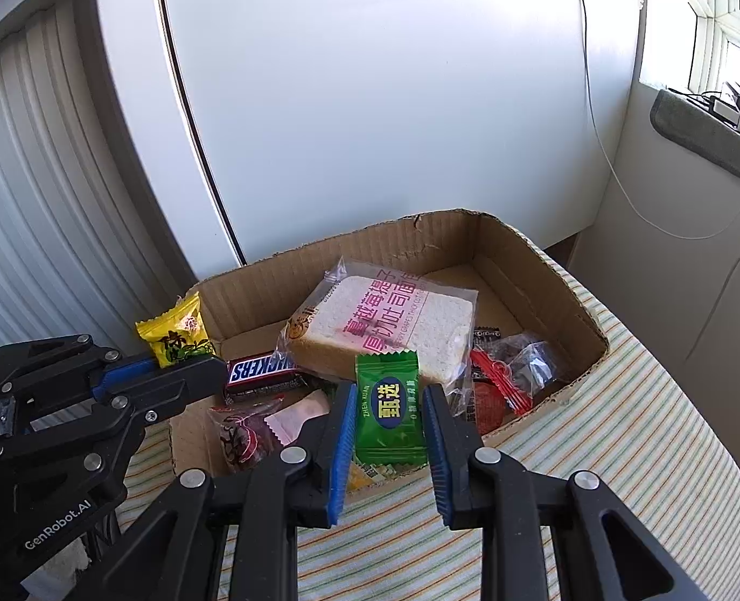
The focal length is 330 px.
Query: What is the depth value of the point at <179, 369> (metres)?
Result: ~0.112 metres
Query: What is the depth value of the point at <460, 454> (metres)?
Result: ~0.077 metres
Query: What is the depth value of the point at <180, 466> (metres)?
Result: ~0.137 metres
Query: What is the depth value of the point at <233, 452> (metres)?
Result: ~0.160 metres
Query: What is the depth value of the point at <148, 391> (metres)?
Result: ~0.099 metres
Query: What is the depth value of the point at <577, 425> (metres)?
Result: ~0.187 metres
